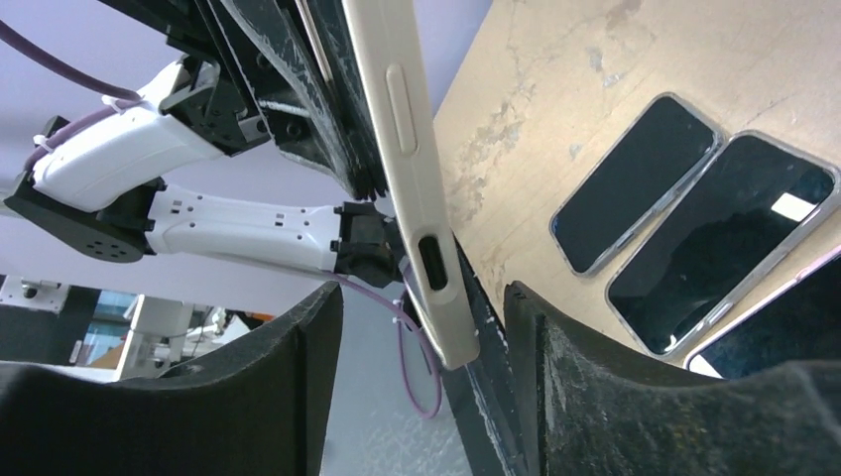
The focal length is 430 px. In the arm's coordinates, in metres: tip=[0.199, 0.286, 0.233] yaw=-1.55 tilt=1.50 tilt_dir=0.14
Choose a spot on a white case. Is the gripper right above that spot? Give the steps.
White case: pixel (381, 19)
Going straight down, the gripper lands at: (748, 366)
Gap right in the image ≈ 0.078 m, after correcting for the viewing angle (in raw pixels, the point is left of the landing spot)
Gap up in the image ≈ 0.005 m
Image right, in the arm's axes = (cos(yaw), sin(yaw)) = (cos(-1.55), sin(-1.55)) = (0.021, -1.000)
Image up, in the arm's axes = (-sin(yaw), cos(yaw)) = (1.000, 0.021)
Move = gap right × image right + gap up × image up = 0.078 × (0.021, -1.000) + 0.005 × (1.000, 0.021) = (0.007, -0.078) m
New position = tip + move = (0.199, 0.286) + (0.007, -0.078) = (0.206, 0.208) m
Distance to move = √(0.007² + (-0.078)²) = 0.078 m
Lined up (within 0.02 m)? 0.078 ≥ 0.02, so no
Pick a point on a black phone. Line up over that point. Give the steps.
Black phone: pixel (786, 332)
Going straight down, the gripper lands at: (748, 366)
Gap right in the image ≈ 0.023 m
Gap up in the image ≈ 0.013 m
Image right, in the arm's axes = (cos(yaw), sin(yaw)) = (cos(-1.55), sin(-1.55)) = (0.021, -1.000)
Image up, in the arm's axes = (-sin(yaw), cos(yaw)) = (1.000, 0.021)
Move = gap right × image right + gap up × image up = 0.023 × (0.021, -1.000) + 0.013 × (1.000, 0.021) = (0.013, -0.023) m
New position = tip + move = (0.199, 0.286) + (0.013, -0.023) = (0.212, 0.263) m
Distance to move = √(0.013² + (-0.023)²) = 0.026 m
Lined up to begin with (within 0.02 m)? 0.026 ≥ 0.02, so no
